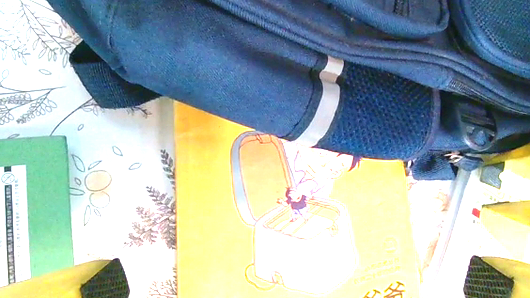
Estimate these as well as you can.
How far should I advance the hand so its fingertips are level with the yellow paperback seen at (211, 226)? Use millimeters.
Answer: 87 mm
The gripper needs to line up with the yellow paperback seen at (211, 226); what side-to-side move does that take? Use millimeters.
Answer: Left 43 mm
